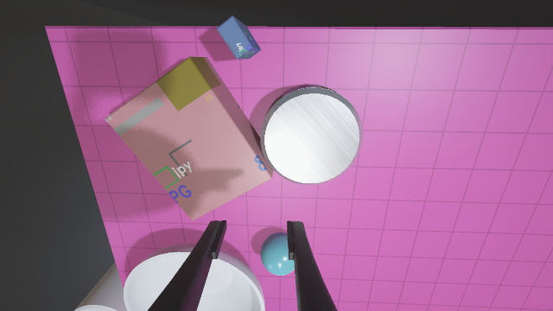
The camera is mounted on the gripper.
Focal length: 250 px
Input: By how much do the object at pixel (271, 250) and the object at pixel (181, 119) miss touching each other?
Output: 6.7 cm
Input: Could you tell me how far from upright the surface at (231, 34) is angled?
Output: 90 degrees
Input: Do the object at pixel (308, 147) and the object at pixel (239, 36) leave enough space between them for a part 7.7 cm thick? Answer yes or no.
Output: no
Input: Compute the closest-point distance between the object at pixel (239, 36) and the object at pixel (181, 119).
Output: 3.0 cm
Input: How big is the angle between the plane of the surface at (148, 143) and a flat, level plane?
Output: 0 degrees
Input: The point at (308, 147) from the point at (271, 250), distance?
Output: 11.4 cm
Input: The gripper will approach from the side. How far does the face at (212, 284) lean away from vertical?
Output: 90 degrees
